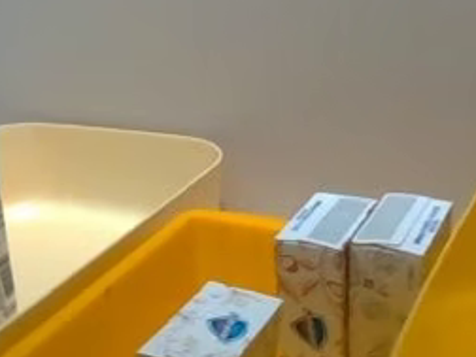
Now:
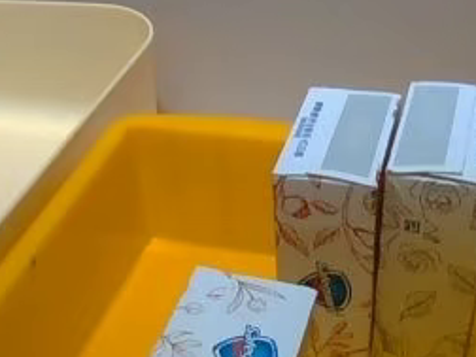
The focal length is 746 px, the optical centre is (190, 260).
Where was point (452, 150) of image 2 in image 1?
[398, 231]
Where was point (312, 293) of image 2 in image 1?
[280, 304]
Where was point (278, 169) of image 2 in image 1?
[279, 236]
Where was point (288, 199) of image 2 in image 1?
[283, 257]
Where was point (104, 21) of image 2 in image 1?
[188, 149]
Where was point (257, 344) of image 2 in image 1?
[236, 322]
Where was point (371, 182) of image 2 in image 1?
[338, 247]
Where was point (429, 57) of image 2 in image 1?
[433, 192]
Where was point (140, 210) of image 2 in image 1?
[194, 281]
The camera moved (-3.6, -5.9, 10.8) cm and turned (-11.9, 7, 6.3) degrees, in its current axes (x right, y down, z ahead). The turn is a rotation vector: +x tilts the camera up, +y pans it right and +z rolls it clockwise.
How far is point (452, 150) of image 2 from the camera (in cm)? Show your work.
In image 1: (398, 231)
Lens distortion: small
Without the rotation = (398, 231) rotated by (11.9, -7, -6.3) degrees = (295, 57)
Parallax in x = 295 - 452 = -157 px
Pixels from centre = 295 - 190 = 105 px
Depth = (focal length × move right - pixels from centre × move ahead) / parallax = (746 × (-3.6) - 105 × 10.8) / (-157) = (-2685.6 - 1134) / (-157) = -3819.6 / (-157) = 24.3 cm
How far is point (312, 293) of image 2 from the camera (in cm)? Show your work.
In image 1: (280, 304)
Lens distortion: small
Without the rotation = (280, 304) rotated by (11.9, -7, -6.3) degrees = (184, 143)
Parallax in y = 143 - 293 = -150 px
Pixels from centre = 143 - 260 = -117 px
Depth = (focal length × move down - pixels from centre × move ahead) / parallax = (746 × (-5.9) - (-117) × 10.8) / (-150) = (-4401.4 - (-1263.6)) / (-150) = -3137.8 / (-150) = 20.9 cm
